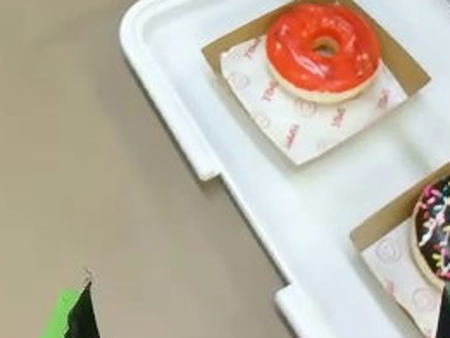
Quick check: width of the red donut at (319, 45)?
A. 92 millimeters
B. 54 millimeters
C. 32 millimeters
A

